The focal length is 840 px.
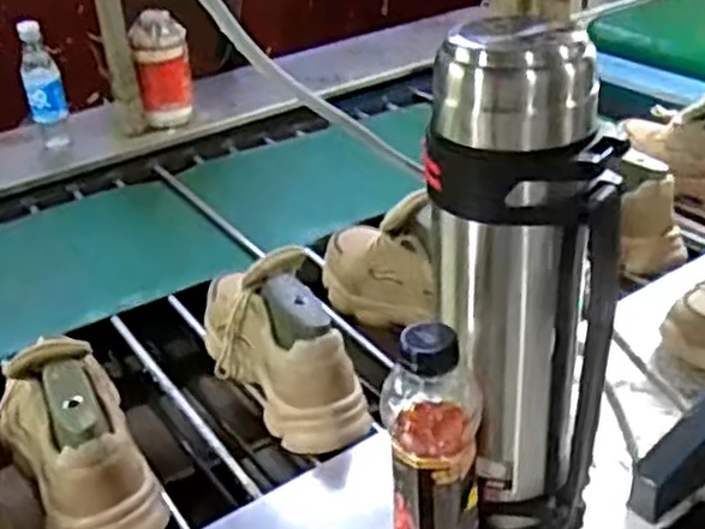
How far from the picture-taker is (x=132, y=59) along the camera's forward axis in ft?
4.606

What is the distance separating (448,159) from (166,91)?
39.17 inches

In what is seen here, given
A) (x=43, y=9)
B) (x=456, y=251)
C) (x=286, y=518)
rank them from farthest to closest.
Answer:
(x=43, y=9) > (x=286, y=518) > (x=456, y=251)

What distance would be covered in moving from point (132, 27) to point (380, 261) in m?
0.686

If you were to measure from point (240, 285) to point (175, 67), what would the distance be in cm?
70.5

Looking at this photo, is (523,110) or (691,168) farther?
(691,168)

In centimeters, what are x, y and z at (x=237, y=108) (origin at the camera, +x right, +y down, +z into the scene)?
(-20.5, -27.7, 150.3)

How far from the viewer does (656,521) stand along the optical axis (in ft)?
1.668

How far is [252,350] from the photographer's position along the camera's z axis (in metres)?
0.873

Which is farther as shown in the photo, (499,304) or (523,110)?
(499,304)

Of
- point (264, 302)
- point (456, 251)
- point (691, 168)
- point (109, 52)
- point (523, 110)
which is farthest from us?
point (109, 52)

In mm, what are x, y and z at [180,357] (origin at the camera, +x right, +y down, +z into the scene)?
(-293, 159, 1443)

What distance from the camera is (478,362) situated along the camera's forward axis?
619mm

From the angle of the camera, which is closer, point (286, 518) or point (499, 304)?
point (499, 304)

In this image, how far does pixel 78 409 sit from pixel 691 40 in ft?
6.189

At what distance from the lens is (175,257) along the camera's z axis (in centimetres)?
128.8

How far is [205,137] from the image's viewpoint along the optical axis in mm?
1480

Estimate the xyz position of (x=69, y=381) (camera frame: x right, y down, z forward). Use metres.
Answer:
(-0.249, 0.103, 0.743)

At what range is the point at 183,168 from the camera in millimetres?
1402

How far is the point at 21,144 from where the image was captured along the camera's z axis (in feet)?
4.543

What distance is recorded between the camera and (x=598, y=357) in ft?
1.918

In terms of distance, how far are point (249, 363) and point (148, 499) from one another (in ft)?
0.615

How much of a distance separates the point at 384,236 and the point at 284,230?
0.360 metres
